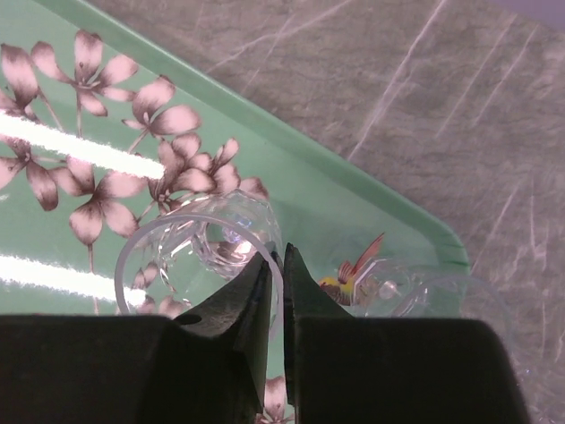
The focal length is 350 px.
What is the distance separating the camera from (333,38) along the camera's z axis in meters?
0.20

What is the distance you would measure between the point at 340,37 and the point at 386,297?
16.2 centimetres

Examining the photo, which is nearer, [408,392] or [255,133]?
[408,392]

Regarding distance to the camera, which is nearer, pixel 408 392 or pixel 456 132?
pixel 408 392

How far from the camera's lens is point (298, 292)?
0.303 feet

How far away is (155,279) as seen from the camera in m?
0.21

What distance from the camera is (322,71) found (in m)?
0.21

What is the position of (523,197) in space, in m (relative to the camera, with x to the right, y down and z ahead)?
(0.164, -0.010, 0.234)

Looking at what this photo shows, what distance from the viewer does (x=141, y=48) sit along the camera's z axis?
18.5 cm

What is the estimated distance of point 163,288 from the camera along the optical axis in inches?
8.21

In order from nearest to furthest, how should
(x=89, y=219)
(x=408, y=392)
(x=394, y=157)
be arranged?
(x=408, y=392)
(x=89, y=219)
(x=394, y=157)

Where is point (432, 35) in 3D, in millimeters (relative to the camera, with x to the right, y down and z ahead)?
(91, -108, 211)

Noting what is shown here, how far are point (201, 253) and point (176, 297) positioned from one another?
0.03 meters

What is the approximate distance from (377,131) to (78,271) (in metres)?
0.19

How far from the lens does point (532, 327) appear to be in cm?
24.9

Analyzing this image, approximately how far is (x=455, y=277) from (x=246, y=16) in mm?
206

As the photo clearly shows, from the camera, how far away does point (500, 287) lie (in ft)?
0.79
